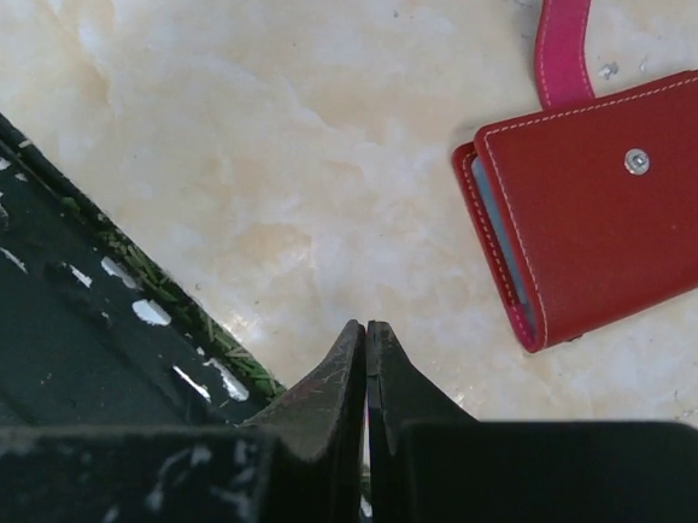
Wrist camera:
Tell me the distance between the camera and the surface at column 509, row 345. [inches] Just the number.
7.0
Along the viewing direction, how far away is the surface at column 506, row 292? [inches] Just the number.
7.0
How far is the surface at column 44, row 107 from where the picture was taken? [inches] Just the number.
6.8
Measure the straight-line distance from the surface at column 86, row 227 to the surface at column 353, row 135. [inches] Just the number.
3.6
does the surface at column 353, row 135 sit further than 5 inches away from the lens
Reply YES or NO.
YES.
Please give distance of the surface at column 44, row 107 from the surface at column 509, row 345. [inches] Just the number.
6.8
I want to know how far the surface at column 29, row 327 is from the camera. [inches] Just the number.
6.4
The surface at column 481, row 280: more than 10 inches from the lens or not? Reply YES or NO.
NO.
